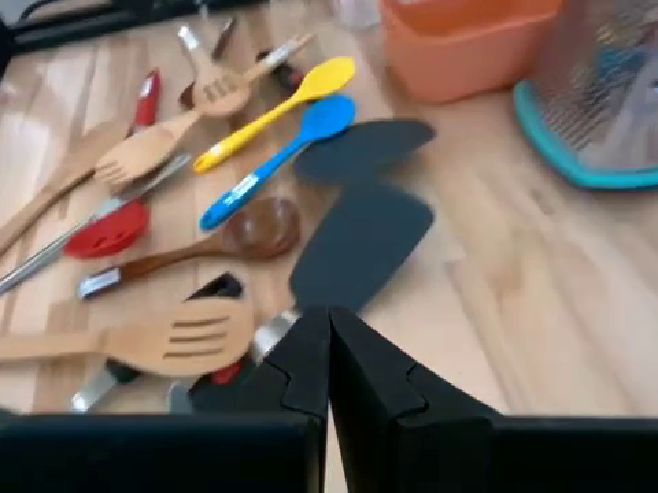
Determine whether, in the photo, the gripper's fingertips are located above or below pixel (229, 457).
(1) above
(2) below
(1) above
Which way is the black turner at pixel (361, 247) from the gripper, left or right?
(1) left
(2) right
(2) right
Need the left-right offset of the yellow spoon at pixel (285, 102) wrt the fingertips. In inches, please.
0.4in to the left
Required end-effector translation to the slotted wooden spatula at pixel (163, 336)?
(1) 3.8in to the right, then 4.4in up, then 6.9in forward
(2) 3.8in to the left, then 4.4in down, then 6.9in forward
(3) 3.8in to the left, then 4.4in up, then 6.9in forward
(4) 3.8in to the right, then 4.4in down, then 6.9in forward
(2) 3.8in to the left, then 4.4in down, then 6.9in forward
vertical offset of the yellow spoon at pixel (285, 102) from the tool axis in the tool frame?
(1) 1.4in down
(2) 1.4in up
(2) 1.4in up
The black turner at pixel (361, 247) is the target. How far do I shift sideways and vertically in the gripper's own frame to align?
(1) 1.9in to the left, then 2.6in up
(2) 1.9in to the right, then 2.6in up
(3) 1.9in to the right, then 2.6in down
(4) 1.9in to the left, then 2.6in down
(3) 1.9in to the right, then 2.6in down
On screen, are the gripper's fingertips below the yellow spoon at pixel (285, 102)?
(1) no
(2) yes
(2) yes
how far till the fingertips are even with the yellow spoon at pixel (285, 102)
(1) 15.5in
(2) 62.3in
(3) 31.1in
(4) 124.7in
(1) 15.5in
